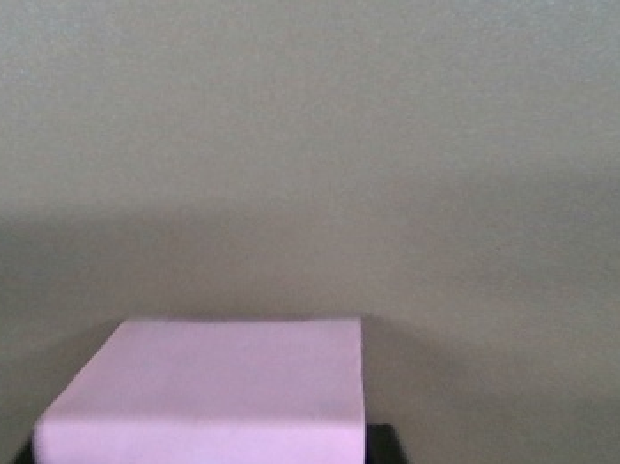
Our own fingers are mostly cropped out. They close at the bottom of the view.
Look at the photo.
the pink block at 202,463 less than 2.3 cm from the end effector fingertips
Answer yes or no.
no

